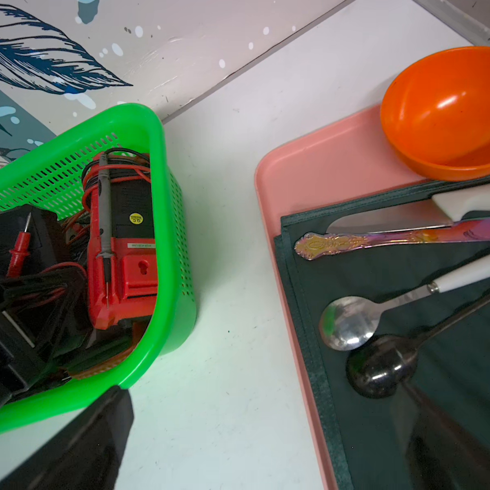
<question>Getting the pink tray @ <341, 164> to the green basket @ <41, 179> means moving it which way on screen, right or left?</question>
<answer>left</answer>
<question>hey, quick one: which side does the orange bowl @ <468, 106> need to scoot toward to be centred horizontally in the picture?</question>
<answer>left</answer>
